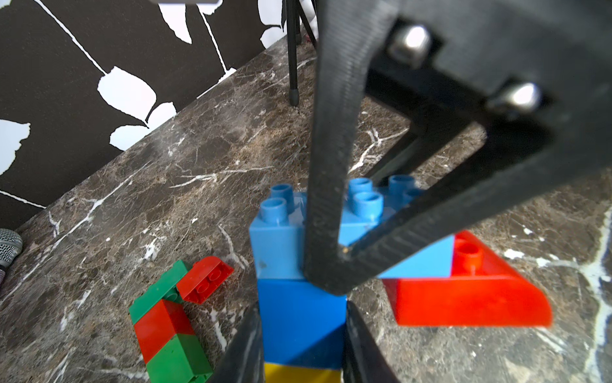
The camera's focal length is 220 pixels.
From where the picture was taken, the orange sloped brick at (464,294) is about 0.07 m away.
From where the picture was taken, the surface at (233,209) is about 0.29 m away.
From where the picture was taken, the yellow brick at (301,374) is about 0.08 m away.
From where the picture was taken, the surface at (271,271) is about 0.07 m away.
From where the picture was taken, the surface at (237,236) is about 0.27 m away.
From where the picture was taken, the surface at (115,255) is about 0.29 m away.
